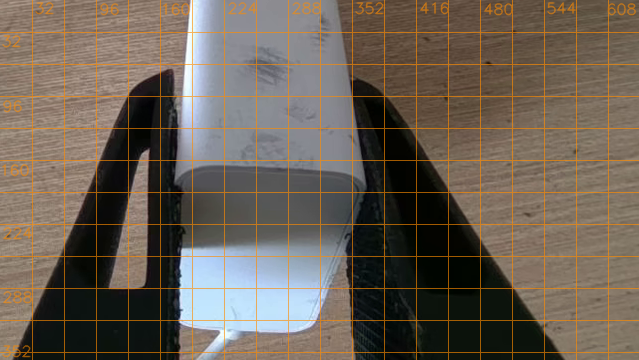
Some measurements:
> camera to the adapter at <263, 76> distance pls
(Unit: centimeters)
11.2
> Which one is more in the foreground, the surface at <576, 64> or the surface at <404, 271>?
surface at <404, 271>
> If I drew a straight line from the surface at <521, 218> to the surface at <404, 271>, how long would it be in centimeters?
11.7
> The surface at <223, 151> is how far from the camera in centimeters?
10.3
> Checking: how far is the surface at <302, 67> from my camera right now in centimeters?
11.4
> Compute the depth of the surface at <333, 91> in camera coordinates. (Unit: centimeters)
11.3
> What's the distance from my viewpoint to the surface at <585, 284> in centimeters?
22.2
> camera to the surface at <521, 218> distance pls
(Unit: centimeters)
20.0
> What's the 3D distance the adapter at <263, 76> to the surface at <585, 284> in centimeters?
15.1
